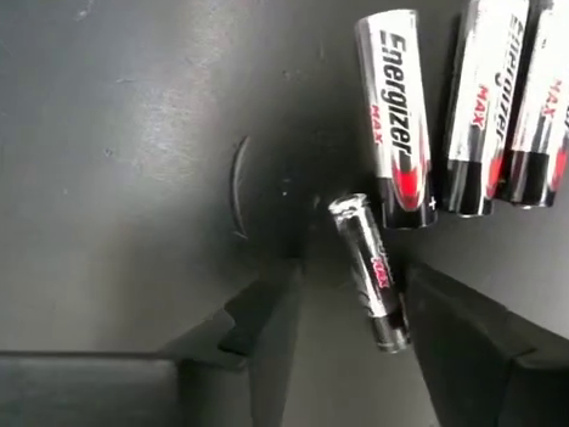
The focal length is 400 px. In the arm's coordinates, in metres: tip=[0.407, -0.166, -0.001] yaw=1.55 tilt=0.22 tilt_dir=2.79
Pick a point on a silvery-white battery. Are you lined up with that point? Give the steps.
Silvery-white battery: at (493, 26)
Where the gripper would land: (349, 280)
Gap right in the picture ≈ 0.027 m
Gap up in the picture ≈ 0.061 m
Picture right, in the arm's axes = (cos(yaw), sin(yaw)) = (cos(1.55), sin(1.55)) = (0.021, 1.000)
Picture up, in the arm's axes = (-sin(yaw), cos(yaw)) = (-1.000, 0.021)
Move = gap right × picture right + gap up × picture up = 0.027 × (0.021, 1.000) + 0.061 × (-1.000, 0.021) = (-0.060, 0.028) m
Goal = tip + move = (0.407, -0.166) + (-0.060, 0.028) = (0.347, -0.138) m
Distance to move = √((-0.060)² + 0.028²) = 0.066 m
Lined up (within 0.02 m)? 0.066 ≥ 0.02, so no
